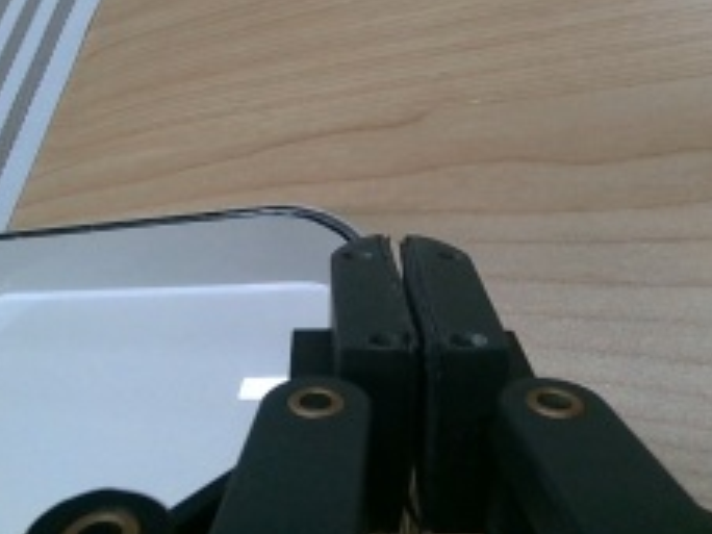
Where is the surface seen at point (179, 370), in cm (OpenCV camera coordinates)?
(-3.9, 2.3, 15.1)

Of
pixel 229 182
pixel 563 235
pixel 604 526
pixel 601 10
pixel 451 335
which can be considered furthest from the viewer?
pixel 229 182

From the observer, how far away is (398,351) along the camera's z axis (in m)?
0.08

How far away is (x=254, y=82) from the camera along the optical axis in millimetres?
200

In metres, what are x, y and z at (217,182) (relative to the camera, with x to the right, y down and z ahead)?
(-0.039, -0.024, 0.188)

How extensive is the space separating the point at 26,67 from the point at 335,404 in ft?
0.81

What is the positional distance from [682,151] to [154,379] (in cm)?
12.2

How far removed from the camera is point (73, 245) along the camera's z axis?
0.551ft

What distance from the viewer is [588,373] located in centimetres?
12.6

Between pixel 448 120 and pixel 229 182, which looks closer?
pixel 448 120

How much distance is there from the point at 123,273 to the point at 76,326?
1.9 centimetres

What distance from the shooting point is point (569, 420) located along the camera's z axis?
6.9cm

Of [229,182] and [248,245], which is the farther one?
[229,182]

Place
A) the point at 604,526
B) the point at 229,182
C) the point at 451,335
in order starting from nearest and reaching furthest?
the point at 604,526 < the point at 451,335 < the point at 229,182

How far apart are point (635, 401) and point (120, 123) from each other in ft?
0.57

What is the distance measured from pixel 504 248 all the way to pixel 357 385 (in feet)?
0.26

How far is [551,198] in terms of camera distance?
0.14 m

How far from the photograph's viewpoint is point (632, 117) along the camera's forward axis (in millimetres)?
146

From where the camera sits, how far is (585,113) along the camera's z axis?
15.0 centimetres

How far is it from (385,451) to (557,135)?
0.318 feet

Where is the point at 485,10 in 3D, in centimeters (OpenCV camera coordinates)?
(3.4, -6.7, 17.6)

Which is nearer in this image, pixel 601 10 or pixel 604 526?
pixel 604 526

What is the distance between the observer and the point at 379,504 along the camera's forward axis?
80mm
